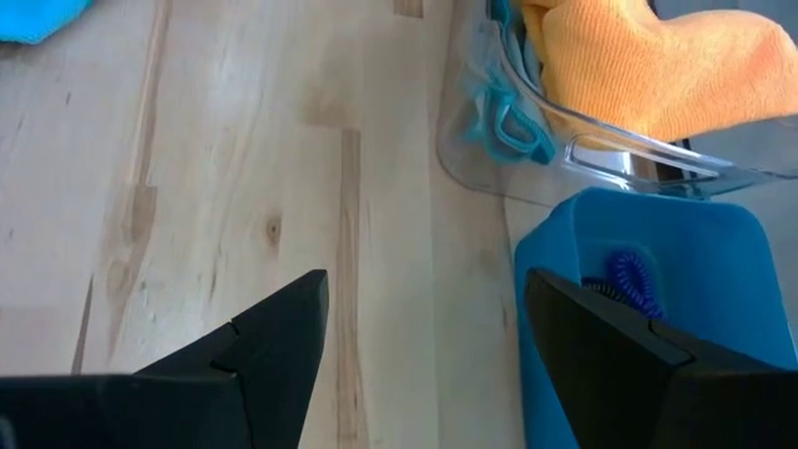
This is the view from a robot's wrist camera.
Gripper needs to face the soft pale blue cloth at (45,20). What's the shift across and up/down? Measure in centimeters. Positive means right and down.
Answer: -19.9, -8.1
How far in the gripper's pointing direction does the teal bin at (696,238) lie beyond the fingertips? Measure in centimeters.
Answer: 13.0
What forward advance puts the fingertips level with the soft pale blue cloth? Measure in centimeters.
Answer: 14.2
Which way is the teal bin from the gripper, left or right?
Answer: right
